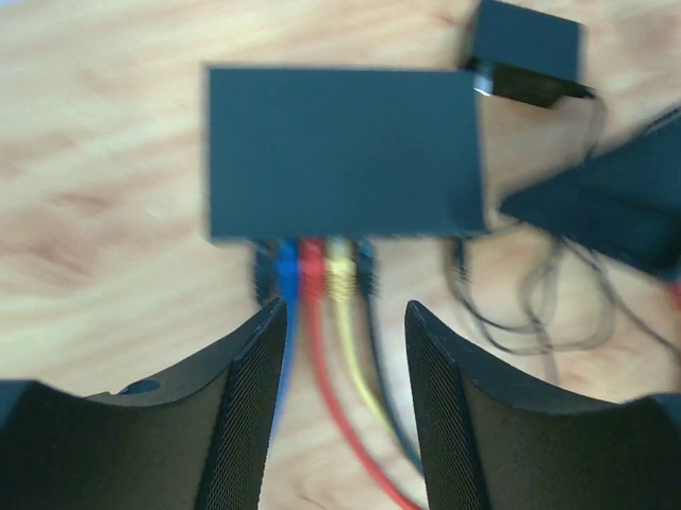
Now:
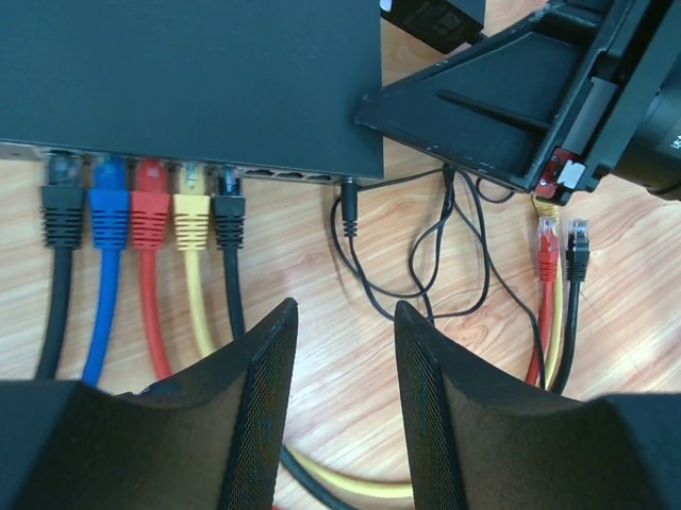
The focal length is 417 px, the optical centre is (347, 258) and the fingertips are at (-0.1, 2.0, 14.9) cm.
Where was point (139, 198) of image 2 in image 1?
[304, 265]
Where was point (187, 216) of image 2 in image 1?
[335, 274]
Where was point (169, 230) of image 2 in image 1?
[324, 285]
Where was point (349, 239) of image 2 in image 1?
[462, 283]
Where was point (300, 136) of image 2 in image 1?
[417, 208]
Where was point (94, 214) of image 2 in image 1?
[279, 278]
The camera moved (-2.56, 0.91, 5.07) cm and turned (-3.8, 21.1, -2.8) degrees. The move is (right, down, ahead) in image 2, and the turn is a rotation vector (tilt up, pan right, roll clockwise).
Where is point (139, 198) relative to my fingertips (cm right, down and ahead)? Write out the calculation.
In image 1: (304, 265)
Lens distortion: small
Corrected for the turn = (304, 265) rotated by (3.8, -21.1, 2.8) degrees = (135, 230)
Disparity in y = 230 − 198 = 32 px
Pixels from centre = 230 − 258 = -28 px
Depth = (focal length × move down − pixels from centre × move ahead) / disparity = (417 × 0.91 − (-28) × 5.07) / 32 = (379.47 − (-141.96)) / 32 = 521.43 / 32 = 16.3 cm
Right of the camera = (x − centre x) × depth / focal length = (139 − 347) × 16.3 / 417 = -8.1 cm
Down from the camera = (y − centre y) × depth / focal length = (198 − 258) × 16.3 / 417 = -2.3 cm
Offset = (right, down, depth) − fingertips = (-8.1, -2.3, 16.3) − (-0.1, 2.0, 14.9) = (-8.0, -4.3, 1.4) cm
Between the fingers? no
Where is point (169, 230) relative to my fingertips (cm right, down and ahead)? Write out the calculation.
In image 1: (324, 285)
Lens distortion: small
Corrected for the turn = (324, 285) rotated by (3.8, -21.1, 2.8) degrees = (159, 253)
Disparity in y = 253 − 230 = 23 px
Pixels from centre = 253 − 258 = -5 px
Depth = (focal length × move down − pixels from centre × move ahead) / disparity = (417 × 0.91 − (-5) × 5.07) / 23 = (379.47 − (-25.35)) / 23 = 404.82 / 23 = 17.6 cm
Right of the camera = (x − centre x) × depth / focal length = (169 − 347) × 17.6 / 417 = -7.5 cm
Down from the camera = (y − centre y) × depth / focal length = (230 − 258) × 17.6 / 417 = -1.2 cm
Offset = (right, down, depth) − fingertips = (-7.5, -1.2, 17.6) − (-0.1, 2.0, 14.9) = (-7.4, -3.2, 2.7) cm
Between the fingers? no
